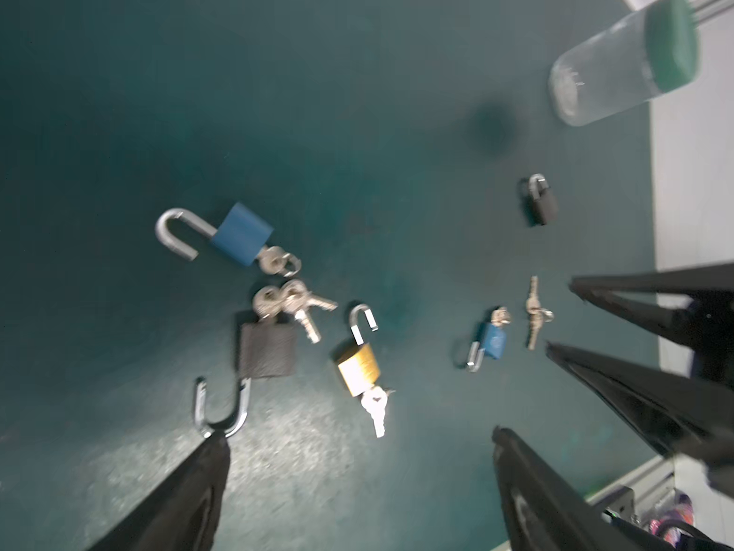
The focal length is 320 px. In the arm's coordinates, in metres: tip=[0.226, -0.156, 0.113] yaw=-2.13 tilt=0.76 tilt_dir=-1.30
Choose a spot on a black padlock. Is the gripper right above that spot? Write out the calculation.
Black padlock: pixel (268, 349)
Spot straight below the gripper: (260, 378)
Gap right in the picture ≈ 0.003 m
Gap up in the picture ≈ 0.015 m
Picture right, in the arm's axes = (cos(yaw), sin(yaw)) = (cos(-2.13), sin(-2.13)) = (-0.531, -0.848)
Picture up, in the arm's axes = (-sin(yaw), cos(yaw)) = (0.848, -0.531)
Move = gap right × picture right + gap up × picture up = 0.003 × (-0.531, -0.848) + 0.015 × (0.848, -0.531) = (0.011, -0.011) m
New position = tip + move = (0.226, -0.156) + (0.011, -0.011) = (0.237, -0.167) m
Length of the move = √(0.011² + (-0.011)²) = 0.016 m
Lined up (within 0.02 m)? 0.016 < 0.02, so yes
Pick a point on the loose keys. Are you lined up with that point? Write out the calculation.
Loose keys: pixel (533, 313)
Spot straight below the gripper: (260, 378)
Gap right in the picture ≈ 0.291 m
Gap up in the picture ≈ 0.024 m
Picture right, in the arm's axes = (cos(yaw), sin(yaw)) = (cos(-2.13), sin(-2.13)) = (-0.531, -0.848)
Picture up, in the arm's axes = (-sin(yaw), cos(yaw)) = (0.848, -0.531)
Move = gap right × picture right + gap up × picture up = 0.291 × (-0.531, -0.848) + 0.024 × (0.848, -0.531) = (-0.134, -0.260) m
New position = tip + move = (0.226, -0.156) + (-0.134, -0.260) = (0.092, -0.416) m
Length of the move = √((-0.134)² + (-0.260)²) = 0.292 m
Lined up (within 0.02 m)? 0.292 ≥ 0.02, so no
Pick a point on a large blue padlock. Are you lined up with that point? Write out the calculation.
Large blue padlock: pixel (241, 234)
Spot straight below the gripper: (260, 378)
Gap right in the picture ≈ -0.013 m
Gap up in the picture ≈ 0.075 m
Picture right, in the arm's axes = (cos(yaw), sin(yaw)) = (cos(-2.13), sin(-2.13)) = (-0.531, -0.848)
Picture up, in the arm's axes = (-sin(yaw), cos(yaw)) = (0.848, -0.531)
Move = gap right × picture right + gap up × picture up = -0.013 × (-0.531, -0.848) + 0.075 × (0.848, -0.531) = (0.071, -0.029) m
New position = tip + move = (0.226, -0.156) + (0.071, -0.029) = (0.297, -0.185) m
Length of the move = √(0.071² + (-0.029)²) = 0.077 m
Lined up (within 0.02 m)? 0.077 ≥ 0.02, so no
